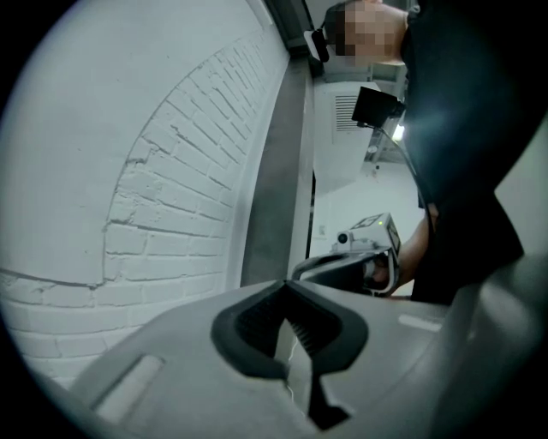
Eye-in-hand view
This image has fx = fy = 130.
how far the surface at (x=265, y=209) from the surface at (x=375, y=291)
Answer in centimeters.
46.1 centimeters.
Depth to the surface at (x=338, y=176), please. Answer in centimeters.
324.6 centimeters.
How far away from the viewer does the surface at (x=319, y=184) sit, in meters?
3.587 meters.
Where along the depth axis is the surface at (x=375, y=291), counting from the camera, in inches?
5.5 inches.
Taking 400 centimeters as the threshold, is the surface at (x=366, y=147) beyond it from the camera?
No.
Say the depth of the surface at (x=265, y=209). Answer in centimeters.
54.1 centimeters.
